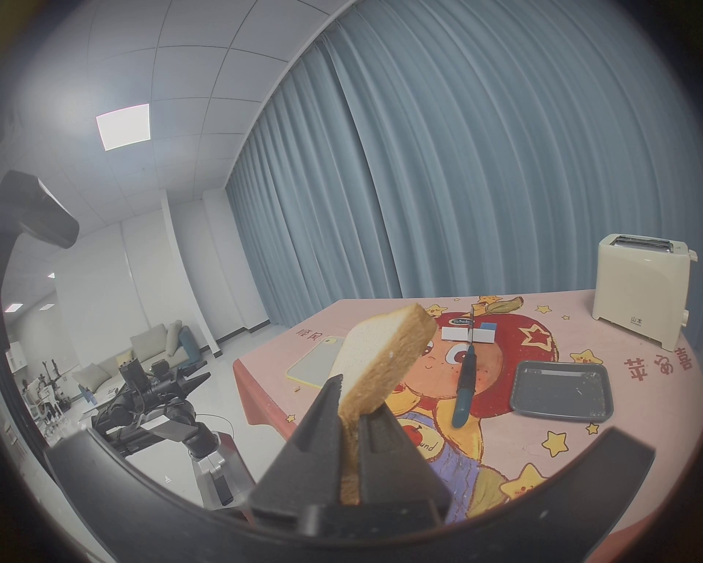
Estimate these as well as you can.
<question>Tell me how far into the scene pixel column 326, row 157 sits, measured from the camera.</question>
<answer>132 cm</answer>
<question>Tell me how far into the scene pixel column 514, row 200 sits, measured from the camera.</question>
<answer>67 cm</answer>
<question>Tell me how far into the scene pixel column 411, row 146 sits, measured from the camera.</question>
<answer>93 cm</answer>
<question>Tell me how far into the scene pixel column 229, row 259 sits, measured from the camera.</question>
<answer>325 cm</answer>
